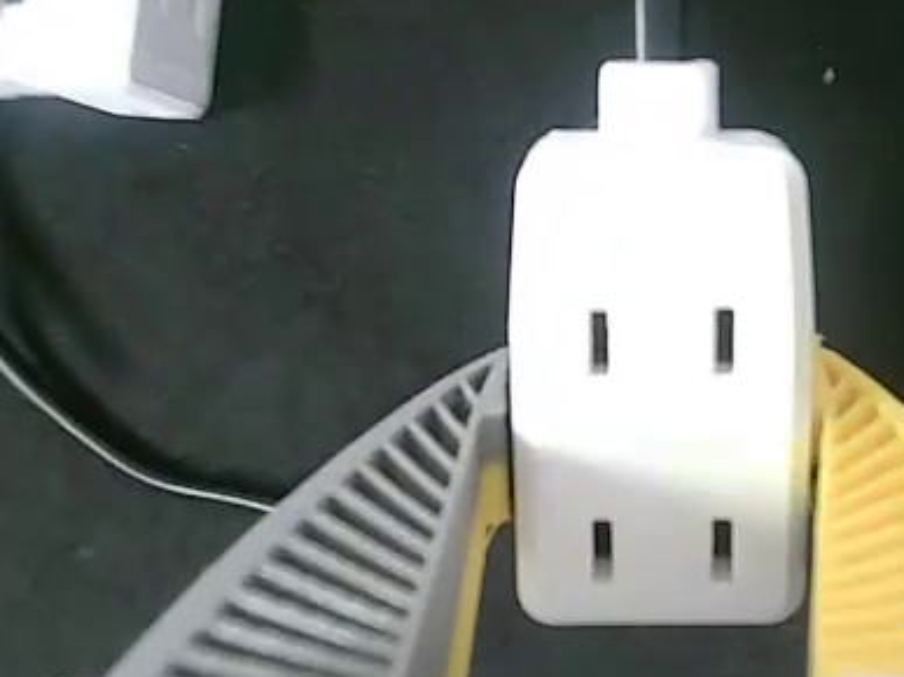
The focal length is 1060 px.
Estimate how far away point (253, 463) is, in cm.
19.4
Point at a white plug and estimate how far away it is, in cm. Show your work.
Pixel: (664, 318)
Endpoints: (662, 64), (662, 622)
Apparent size = 622 − 64 = 558 px
Real size ≈ 5.9 cm
Depth = focal length × real size / apparent size = 1060 × 5.9 / 558 = 11.2 cm
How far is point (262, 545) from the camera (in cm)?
9.2
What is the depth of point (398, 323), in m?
0.189
